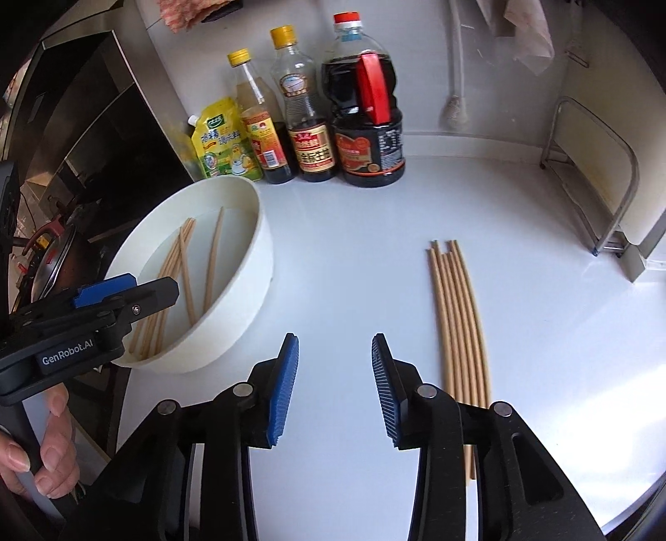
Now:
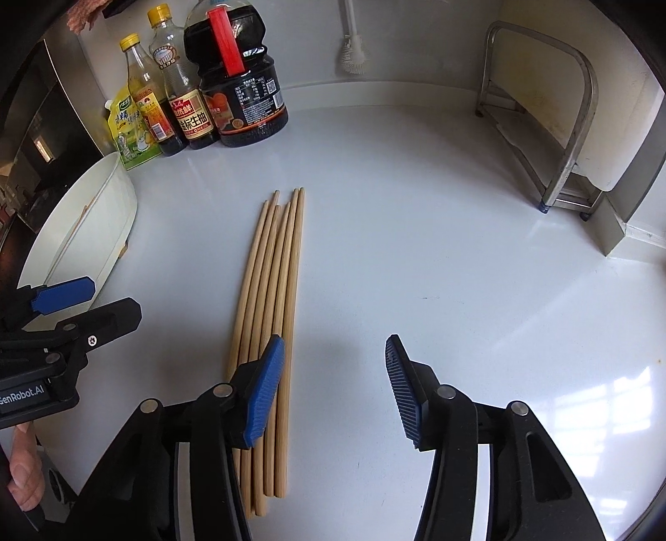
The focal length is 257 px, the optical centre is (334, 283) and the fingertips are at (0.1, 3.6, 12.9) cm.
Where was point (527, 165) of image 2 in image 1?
[585, 221]
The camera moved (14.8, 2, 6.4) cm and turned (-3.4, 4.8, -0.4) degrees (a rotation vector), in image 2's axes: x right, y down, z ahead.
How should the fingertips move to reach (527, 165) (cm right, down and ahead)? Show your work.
Same point in image 1: (585, 221)
Lens distortion: too large to triangulate
Depth: about 19.3 cm
Right of the camera: about 20.5 cm
Down from the camera: about -12.5 cm
From the fingertips = (right, down, depth) - fingertips = (20.5, -12.5, 19.3) - (0.1, 3.6, 12.9) = (20.4, -16.1, 6.4) cm
Is that point where the fingertips would close? no
